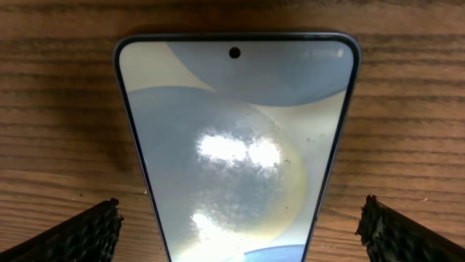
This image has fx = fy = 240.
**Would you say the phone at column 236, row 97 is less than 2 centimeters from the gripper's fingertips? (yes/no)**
no

